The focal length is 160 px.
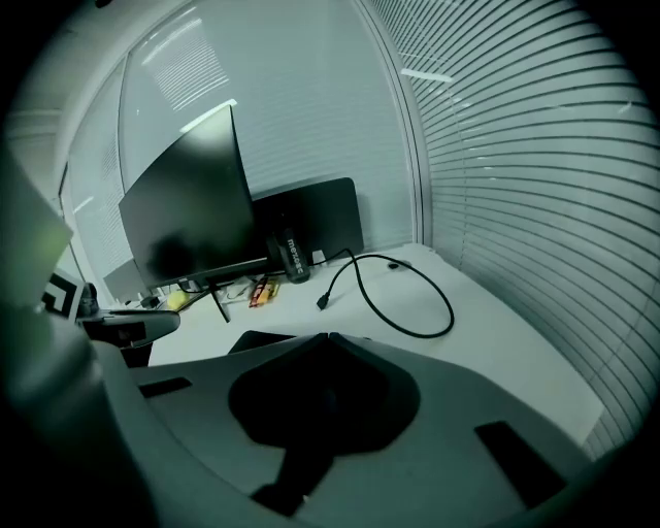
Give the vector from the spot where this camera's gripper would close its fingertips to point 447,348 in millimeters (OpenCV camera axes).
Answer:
(170, 69, 67)

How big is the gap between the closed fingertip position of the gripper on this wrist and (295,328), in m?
0.186

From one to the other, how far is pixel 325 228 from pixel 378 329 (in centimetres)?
30.3

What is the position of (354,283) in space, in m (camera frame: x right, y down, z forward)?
(0.054, 0.050, 0.363)

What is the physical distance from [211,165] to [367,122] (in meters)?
0.430

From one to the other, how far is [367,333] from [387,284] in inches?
5.50

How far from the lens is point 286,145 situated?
1.256ft

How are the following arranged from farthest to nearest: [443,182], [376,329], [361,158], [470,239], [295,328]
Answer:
[361,158]
[443,182]
[470,239]
[295,328]
[376,329]

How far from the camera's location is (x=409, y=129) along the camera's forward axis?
13.97 inches

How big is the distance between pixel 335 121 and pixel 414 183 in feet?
1.000

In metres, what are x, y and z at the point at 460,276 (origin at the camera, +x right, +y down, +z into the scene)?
(0.292, 0.034, 0.292)

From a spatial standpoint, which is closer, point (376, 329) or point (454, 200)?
point (376, 329)

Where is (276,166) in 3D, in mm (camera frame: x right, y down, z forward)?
(-162, -284, 406)

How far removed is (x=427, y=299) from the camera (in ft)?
0.867

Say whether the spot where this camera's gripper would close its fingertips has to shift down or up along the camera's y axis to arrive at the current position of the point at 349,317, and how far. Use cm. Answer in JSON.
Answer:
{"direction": "down", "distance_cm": 4.7}

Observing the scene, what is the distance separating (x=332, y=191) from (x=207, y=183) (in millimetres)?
298

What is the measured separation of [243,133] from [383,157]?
432 mm

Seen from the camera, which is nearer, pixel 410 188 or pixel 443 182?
pixel 443 182

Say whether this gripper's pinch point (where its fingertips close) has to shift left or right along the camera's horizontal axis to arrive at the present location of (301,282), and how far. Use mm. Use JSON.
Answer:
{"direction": "left", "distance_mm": 72}

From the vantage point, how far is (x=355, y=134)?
0.378 meters

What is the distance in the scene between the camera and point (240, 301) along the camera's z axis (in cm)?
37.3

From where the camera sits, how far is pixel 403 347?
195 millimetres

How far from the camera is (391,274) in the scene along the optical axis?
1.186ft

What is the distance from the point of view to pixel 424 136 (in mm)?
351

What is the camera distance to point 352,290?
0.341 metres

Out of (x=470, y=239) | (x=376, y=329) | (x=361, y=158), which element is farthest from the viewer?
(x=361, y=158)

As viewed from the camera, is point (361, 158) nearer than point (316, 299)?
No
